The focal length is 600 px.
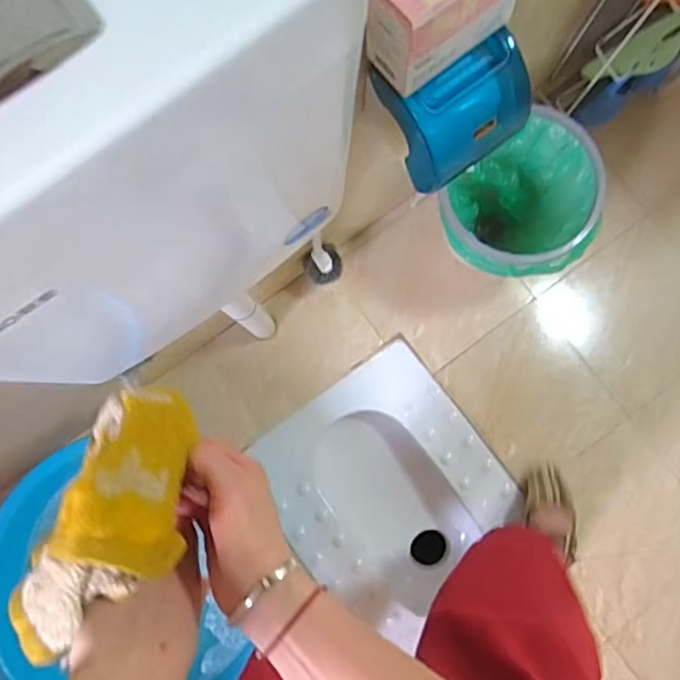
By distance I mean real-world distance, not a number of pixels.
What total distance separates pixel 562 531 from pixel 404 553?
34.9 cm

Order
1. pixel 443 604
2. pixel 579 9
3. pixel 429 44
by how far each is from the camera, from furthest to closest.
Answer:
pixel 579 9
pixel 443 604
pixel 429 44

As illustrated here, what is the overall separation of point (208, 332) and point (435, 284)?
465 millimetres

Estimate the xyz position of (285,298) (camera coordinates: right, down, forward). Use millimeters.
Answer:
(-109, -82, 1195)

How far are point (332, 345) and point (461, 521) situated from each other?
45.4 cm

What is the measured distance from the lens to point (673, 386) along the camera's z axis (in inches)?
46.06

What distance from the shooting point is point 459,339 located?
1.207 metres

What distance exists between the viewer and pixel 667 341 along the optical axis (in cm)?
119.0

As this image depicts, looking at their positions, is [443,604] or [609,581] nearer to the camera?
[443,604]

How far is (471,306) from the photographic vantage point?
120.7 cm

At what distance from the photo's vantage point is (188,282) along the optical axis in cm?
48.1

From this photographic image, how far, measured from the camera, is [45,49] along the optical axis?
254 mm

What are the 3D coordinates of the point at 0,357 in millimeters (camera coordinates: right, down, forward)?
(-205, 11, 362)

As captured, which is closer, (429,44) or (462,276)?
(429,44)

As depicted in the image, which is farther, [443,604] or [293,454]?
[293,454]

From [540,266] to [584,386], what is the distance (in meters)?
0.335

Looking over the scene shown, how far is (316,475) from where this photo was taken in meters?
1.184

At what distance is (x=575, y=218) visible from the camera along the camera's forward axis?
989 mm

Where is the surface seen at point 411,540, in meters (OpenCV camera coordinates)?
(0.154, 0.430, 1.283)

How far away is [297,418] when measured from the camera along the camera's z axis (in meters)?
1.183

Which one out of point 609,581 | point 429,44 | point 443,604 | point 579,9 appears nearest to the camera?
point 429,44

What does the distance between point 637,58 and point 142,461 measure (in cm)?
95.0

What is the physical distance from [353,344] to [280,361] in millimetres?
150
